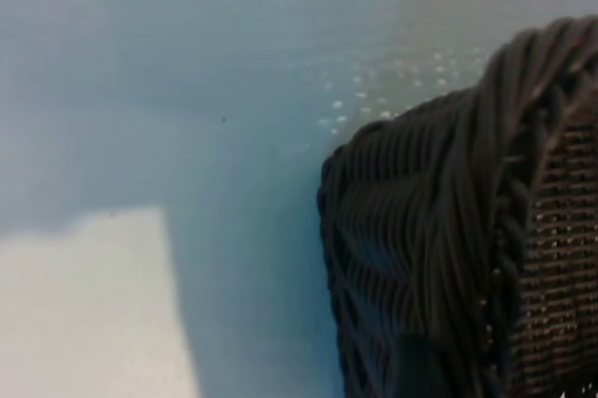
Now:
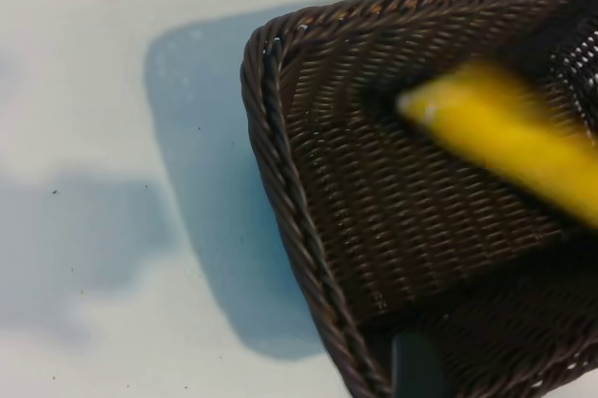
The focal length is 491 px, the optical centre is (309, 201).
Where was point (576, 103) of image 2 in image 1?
out of view
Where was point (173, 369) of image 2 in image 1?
out of view
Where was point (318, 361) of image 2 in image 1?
out of view
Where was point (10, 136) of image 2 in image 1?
out of view
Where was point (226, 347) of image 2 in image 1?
out of view
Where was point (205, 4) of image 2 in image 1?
out of view
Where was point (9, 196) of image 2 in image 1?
out of view
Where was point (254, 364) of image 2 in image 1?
out of view
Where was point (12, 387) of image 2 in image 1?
out of view
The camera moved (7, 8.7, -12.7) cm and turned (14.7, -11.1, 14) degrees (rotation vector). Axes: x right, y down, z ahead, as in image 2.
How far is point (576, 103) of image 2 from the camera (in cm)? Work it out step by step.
In image 1: out of view, so can't triangulate
Estimated depth ≈ 39.2 cm
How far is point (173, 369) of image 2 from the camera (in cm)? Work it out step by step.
In image 1: out of view, so can't triangulate
Estimated depth ≈ 26.8 cm
